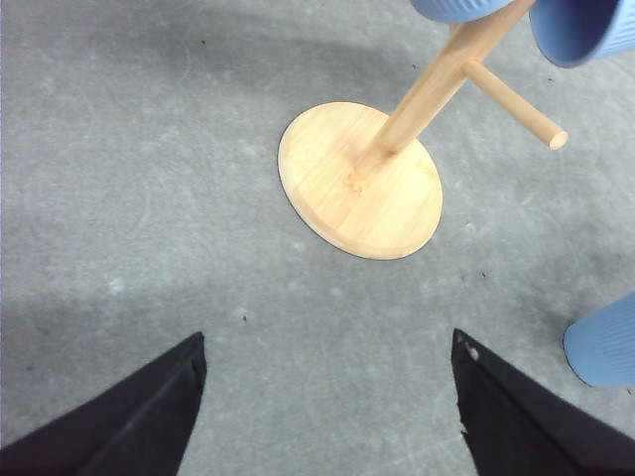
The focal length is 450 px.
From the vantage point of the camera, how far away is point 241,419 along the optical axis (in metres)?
0.270

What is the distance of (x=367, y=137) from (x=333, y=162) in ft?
0.160

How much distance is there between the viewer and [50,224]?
10.87 inches

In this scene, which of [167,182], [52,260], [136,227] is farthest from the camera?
[167,182]

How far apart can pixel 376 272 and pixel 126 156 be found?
20.1 cm

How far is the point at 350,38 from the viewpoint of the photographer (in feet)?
1.554

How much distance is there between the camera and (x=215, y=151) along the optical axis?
1.137 feet

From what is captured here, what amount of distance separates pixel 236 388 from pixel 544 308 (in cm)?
28.5

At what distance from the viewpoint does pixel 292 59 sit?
16.71 inches

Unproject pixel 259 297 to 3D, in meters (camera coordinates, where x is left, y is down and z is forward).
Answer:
(0.049, 0.041, 0.309)

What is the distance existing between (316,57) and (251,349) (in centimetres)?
29.1

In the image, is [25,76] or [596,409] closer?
[25,76]

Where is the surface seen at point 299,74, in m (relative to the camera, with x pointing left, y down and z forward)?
(0.029, -0.151, 0.419)

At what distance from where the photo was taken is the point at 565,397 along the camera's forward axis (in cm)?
37.5

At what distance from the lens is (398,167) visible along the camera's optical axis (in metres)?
0.396

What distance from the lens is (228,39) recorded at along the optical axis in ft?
1.324

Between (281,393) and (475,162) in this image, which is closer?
(281,393)

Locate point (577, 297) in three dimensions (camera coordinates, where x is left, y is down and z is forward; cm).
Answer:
(-23.7, 5.7, 43.5)

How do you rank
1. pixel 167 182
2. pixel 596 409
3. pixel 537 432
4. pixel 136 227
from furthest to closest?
pixel 596 409, pixel 167 182, pixel 136 227, pixel 537 432

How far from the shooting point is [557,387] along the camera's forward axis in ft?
1.233

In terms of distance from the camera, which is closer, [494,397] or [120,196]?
[494,397]

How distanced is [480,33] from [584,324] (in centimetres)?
26.5

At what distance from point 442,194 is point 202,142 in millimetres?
210
